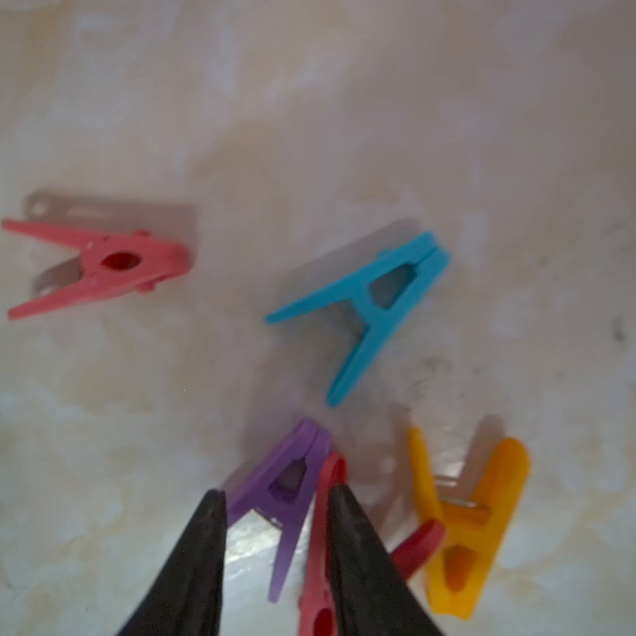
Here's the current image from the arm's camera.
From the camera's view, is the claim 'the blue clothespin near 418,255 is not right of the purple clothespin near 281,504' mistaken?
=> yes
To slide the blue clothespin near 418,255 away from the centre of the photo, which side of it should you push on, right or left?
=> left
Using the usual image convention with the origin at the top-left corner, which has a smaller row index: the blue clothespin near 418,255 or the purple clothespin near 281,504?
=> the blue clothespin
Do you disagree or agree: the gripper isn't to the right of the red clothespin near 125,261 in the wrist camera image.
=> disagree
Stitching this image onto the right end of a panorama, would the red clothespin near 125,261 sit nearer the stitch line than the far edge?
=> yes
